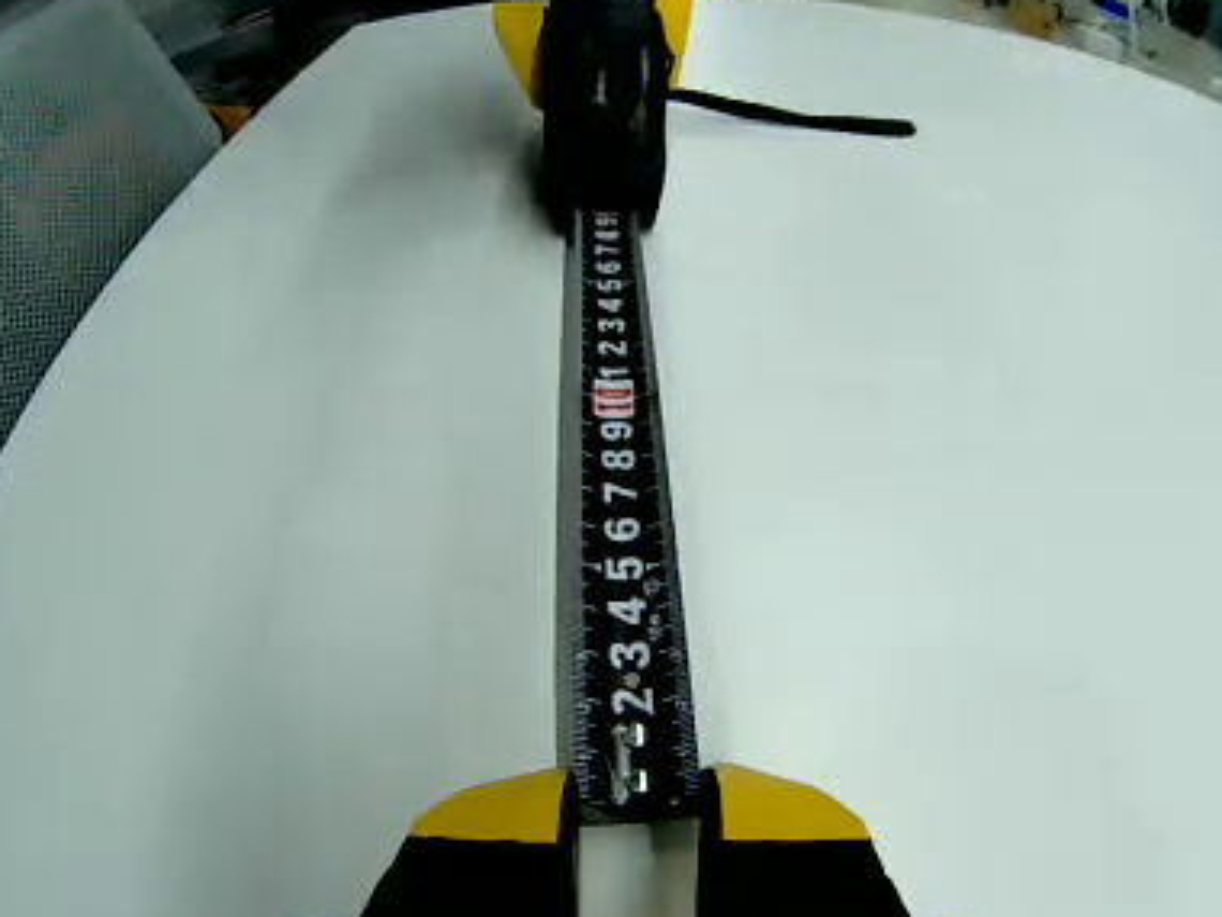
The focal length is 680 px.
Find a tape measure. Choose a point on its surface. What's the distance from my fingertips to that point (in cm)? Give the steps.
Where the fingertips would meet: pixel (662, 747), depth ≈ 12.5 cm
Tape measure: pixel (628, 735), depth ≈ 12.0 cm
Ahead = object depth - fingertip depth = 12.0 - 12.5 = -0.5 cm
Right of the fingertips ≈ -0.7 cm
Down from the fingertips ≈ -0.5 cm
Total distance = √(ahead² + right² + down²) = √((-0.5)² + (-0.7)² + (-0.5)²) = 1.0 cm
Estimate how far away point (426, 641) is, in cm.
14.7
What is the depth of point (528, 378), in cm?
20.2
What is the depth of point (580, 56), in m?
0.210
